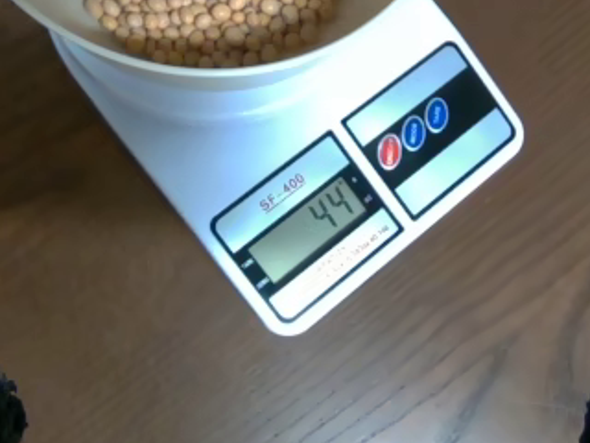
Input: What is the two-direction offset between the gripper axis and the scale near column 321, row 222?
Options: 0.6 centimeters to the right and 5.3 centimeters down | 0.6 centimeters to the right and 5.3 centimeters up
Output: 0.6 centimeters to the right and 5.3 centimeters down
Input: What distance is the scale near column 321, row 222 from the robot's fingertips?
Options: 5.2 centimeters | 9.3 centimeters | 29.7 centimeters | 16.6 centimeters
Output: 16.6 centimeters
